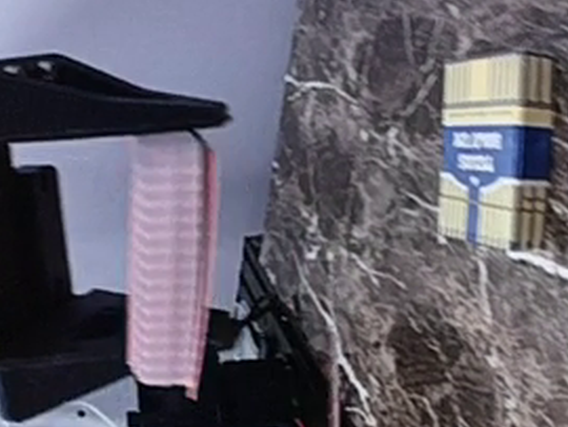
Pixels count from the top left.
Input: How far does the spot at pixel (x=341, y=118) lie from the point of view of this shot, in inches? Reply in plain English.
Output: The estimated depth of the spot at pixel (x=341, y=118) from the camera is 21.1 inches.
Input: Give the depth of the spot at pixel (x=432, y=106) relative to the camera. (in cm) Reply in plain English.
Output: The spot at pixel (x=432, y=106) has a depth from the camera of 41.0 centimetres.
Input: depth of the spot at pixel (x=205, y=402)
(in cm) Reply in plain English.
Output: The spot at pixel (x=205, y=402) sits 54.3 centimetres from the camera.
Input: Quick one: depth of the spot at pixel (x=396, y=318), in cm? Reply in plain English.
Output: The distance from the camera to the spot at pixel (x=396, y=318) is 44.8 centimetres.
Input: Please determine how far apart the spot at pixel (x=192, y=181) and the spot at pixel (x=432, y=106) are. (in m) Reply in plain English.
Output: The vector from the spot at pixel (x=192, y=181) to the spot at pixel (x=432, y=106) has a length of 0.270 metres.
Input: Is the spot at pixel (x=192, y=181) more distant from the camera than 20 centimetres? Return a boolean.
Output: False
